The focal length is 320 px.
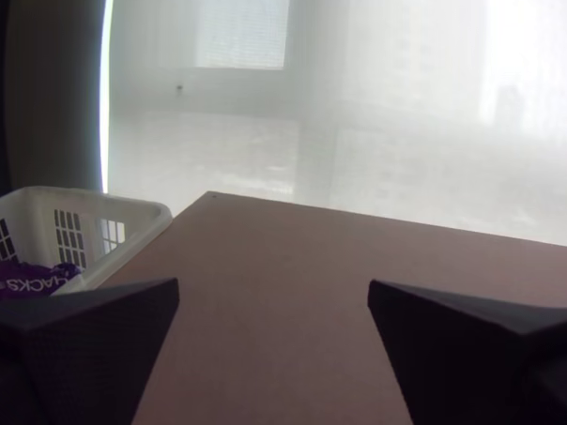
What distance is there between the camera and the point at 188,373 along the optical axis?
0.22m

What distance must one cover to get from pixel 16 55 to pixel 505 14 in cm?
146.0

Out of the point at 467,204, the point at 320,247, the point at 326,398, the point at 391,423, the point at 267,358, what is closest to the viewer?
the point at 391,423

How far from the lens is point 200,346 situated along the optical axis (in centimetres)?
25.0

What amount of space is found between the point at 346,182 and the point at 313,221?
7.69 inches

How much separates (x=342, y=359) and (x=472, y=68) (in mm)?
616

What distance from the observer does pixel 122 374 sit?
0.222 feet

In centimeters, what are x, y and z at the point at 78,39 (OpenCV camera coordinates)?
(-57.4, -48.5, 68.1)

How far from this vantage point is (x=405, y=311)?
0.278 feet

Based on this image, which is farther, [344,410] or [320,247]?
[320,247]

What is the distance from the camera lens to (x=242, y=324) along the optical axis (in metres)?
0.28

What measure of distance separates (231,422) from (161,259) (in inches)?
9.17

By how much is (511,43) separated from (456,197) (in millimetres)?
373

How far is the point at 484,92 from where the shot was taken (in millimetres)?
551

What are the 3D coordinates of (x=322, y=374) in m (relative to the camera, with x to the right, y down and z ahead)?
(0.032, 0.130, 0.235)

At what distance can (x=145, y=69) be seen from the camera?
67.2cm

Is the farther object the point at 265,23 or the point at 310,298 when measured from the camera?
the point at 265,23

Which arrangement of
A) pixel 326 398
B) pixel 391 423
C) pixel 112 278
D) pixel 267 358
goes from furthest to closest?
pixel 112 278
pixel 267 358
pixel 326 398
pixel 391 423

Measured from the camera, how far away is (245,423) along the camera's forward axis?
18.6 centimetres

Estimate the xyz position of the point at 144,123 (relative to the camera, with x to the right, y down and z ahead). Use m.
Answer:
(-0.340, -0.218, 0.720)

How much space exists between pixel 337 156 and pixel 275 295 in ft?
1.32

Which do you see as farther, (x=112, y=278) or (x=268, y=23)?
(x=268, y=23)

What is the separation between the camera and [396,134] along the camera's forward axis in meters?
0.62
